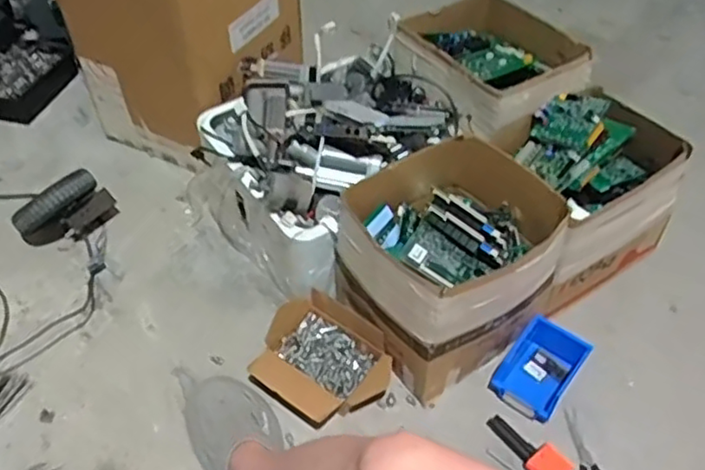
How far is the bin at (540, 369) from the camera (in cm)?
107.2
